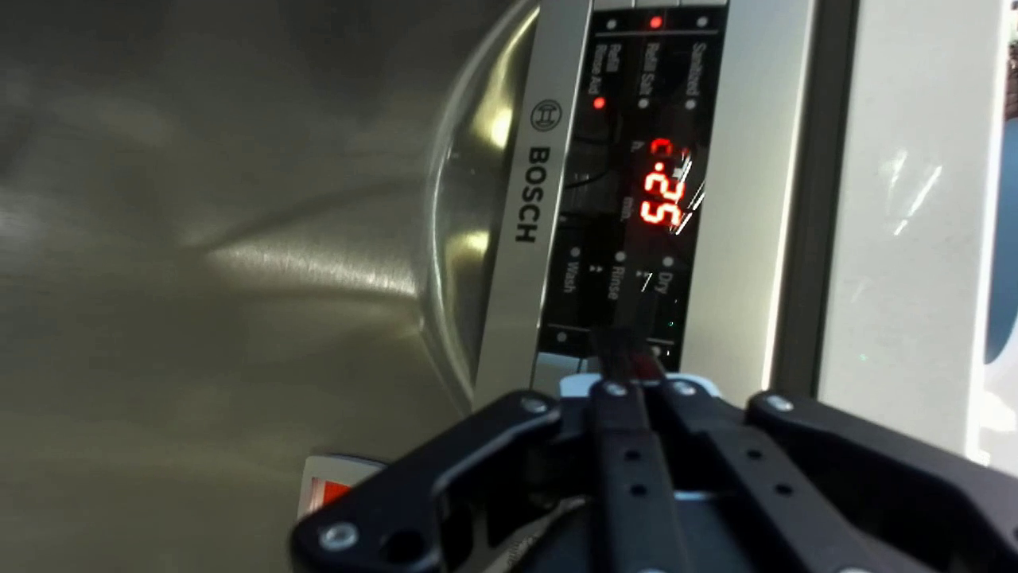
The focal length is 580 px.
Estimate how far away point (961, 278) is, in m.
0.166
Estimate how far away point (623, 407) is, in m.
0.120
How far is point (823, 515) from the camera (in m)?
0.081
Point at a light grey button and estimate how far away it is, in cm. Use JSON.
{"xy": [549, 368], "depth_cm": 19.0}
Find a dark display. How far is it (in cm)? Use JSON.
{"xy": [623, 249], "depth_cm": 18.9}
